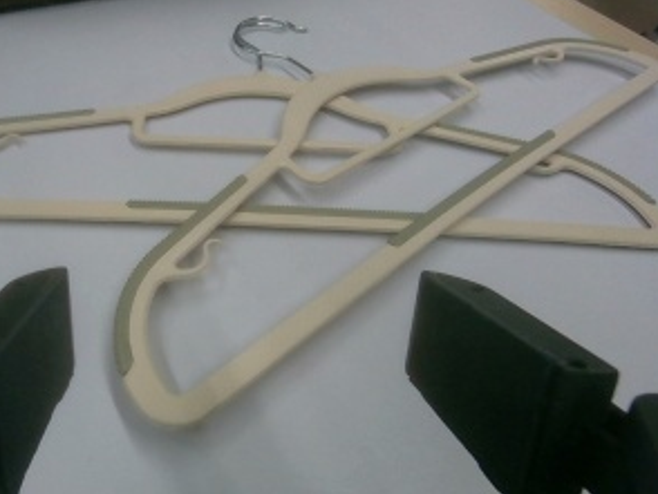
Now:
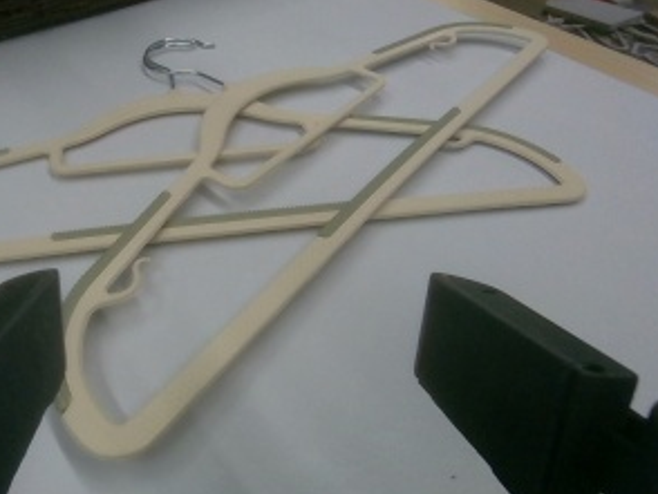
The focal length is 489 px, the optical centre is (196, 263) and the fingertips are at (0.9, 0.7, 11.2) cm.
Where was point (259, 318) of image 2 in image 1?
[320, 316]
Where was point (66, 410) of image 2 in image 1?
[127, 373]
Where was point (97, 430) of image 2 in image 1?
[154, 396]
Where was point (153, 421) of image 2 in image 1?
[206, 397]
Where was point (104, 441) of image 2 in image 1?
[159, 408]
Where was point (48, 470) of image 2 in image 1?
[102, 426]
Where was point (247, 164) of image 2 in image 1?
[326, 159]
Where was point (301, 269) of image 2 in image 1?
[367, 273]
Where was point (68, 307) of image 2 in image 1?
[137, 275]
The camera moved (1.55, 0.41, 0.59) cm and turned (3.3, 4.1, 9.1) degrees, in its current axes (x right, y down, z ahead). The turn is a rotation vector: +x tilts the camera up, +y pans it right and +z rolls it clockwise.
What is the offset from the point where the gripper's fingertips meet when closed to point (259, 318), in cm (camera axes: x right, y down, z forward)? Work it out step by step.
Match in image 1: (320, 316)
Lens distortion: small
With the camera's turn undone = (320, 316) rotated by (-3.3, -4.1, -9.1) degrees = (293, 326)
Disparity in x = 293 − 259 = 34 px
Pixels from centre = 293 − 196 = 97 px
Depth = (focal length × move right − pixels from centre × move ahead) ÷ disparity = (489 × 1.55 − 97 × 0.59) ÷ 34 = (757.95 − 57.23) ÷ 34 = 700.72 ÷ 34 = 20.6 cm
Right of the camera = (x − centre x) × depth ÷ focal length = (259 − 196) × 20.6 ÷ 489 = 2.7 cm
Down from the camera = (y − centre y) × depth ÷ focal length = (318 − 263) × 20.6 ÷ 489 = 2.3 cm
From the fingertips = (right, down, depth) − fingertips = (2.7, 2.3, 20.6) − (0.9, 0.7, 11.2) = (1.8, 1.6, 9.4) cm
Would closing now pinch that exact spot? no
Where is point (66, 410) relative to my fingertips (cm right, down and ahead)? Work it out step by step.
Match in image 1: (127, 373)
Lens distortion: small
With the camera's turn undone = (127, 373) rotated by (-3.3, -4.1, -9.1) degrees = (111, 417)
Disparity in x = 111 − 66 = 45 px
Pixels from centre = 111 − 196 = -85 px
Depth = (focal length × move right − pixels from centre × move ahead) ÷ disparity = (489 × 1.55 − (-85) × 0.59) ÷ 45 = (757.95 − (-50.15)) ÷ 45 = 808.1 ÷ 45 = 18.0 cm
Right of the camera = (x − centre x) × depth ÷ focal length = (66 − 196) × 18.0 ÷ 489 = -4.8 cm
Down from the camera = (y − centre y) × depth ÷ focal length = (410 − 263) × 18.0 ÷ 489 = 5.4 cm
From the fingertips = (right, down, depth) − fingertips = (-4.8, 5.4, 18.0) − (0.9, 0.7, 11.2) = (-5.7, 4.7, 6.8) cm
Would closing now pinch that exact spot? no
